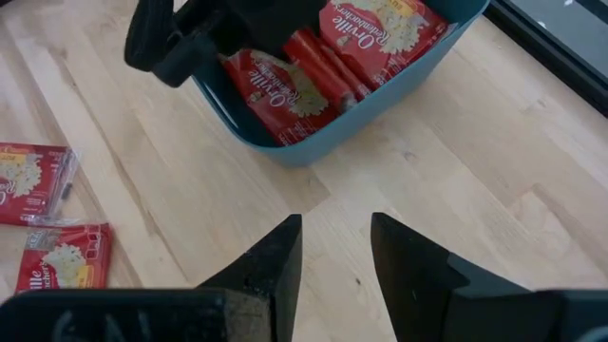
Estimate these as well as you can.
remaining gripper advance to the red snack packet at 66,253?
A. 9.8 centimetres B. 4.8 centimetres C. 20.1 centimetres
C. 20.1 centimetres
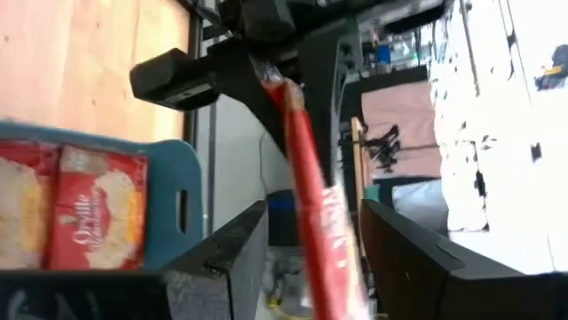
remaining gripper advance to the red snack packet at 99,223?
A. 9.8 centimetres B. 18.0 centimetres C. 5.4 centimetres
B. 18.0 centimetres
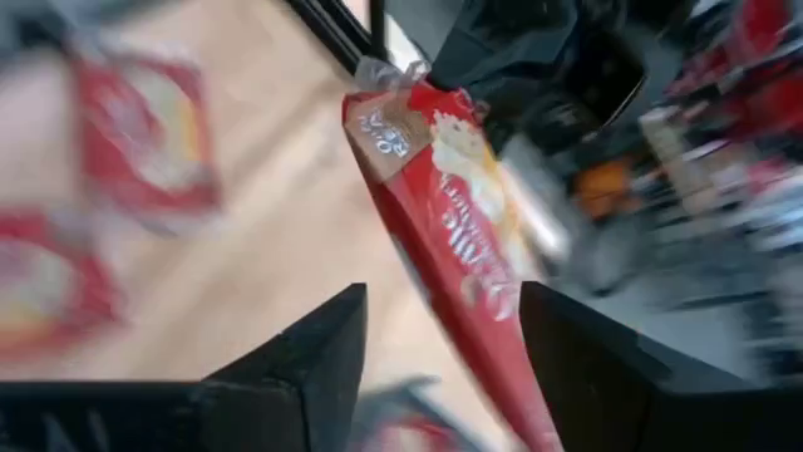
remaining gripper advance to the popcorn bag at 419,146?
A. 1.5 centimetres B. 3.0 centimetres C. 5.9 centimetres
C. 5.9 centimetres
